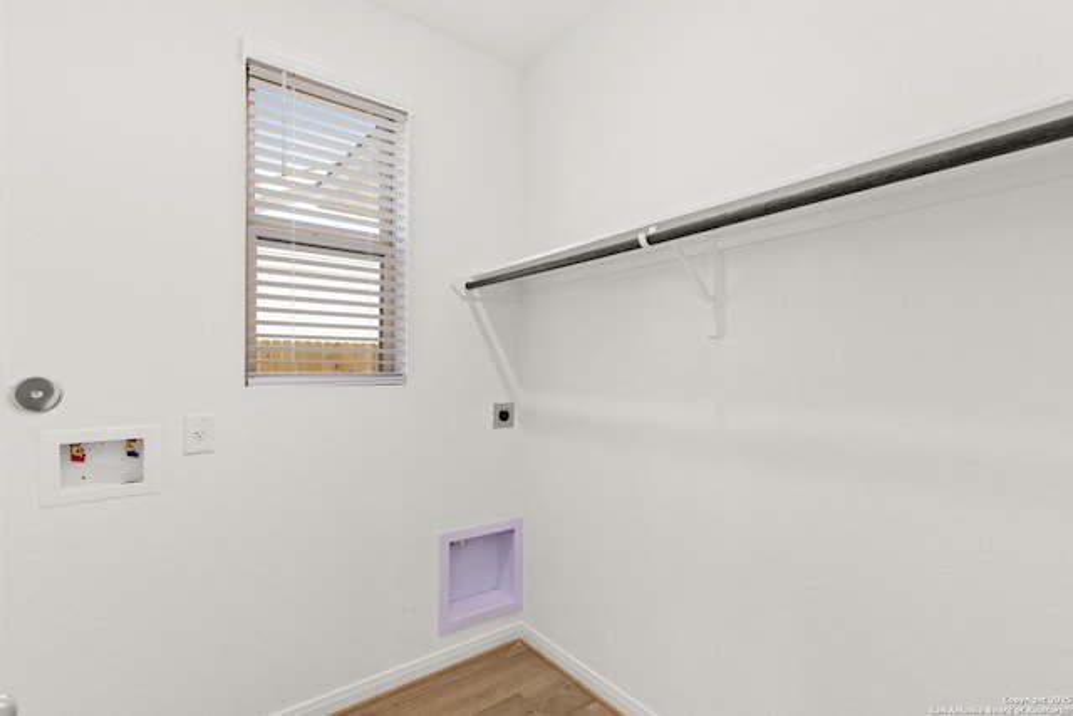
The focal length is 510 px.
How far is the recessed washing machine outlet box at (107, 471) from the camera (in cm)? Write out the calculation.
Edges: (39, 469), (161, 463)
True span ≈ 33.0 cm
Span in the image = √((161 - 39)² + (469 - 463)²) = 122 px
Distance from the camera = focal length · true span / span in the image = 510 · 33.0 / 122 = 138.0 cm
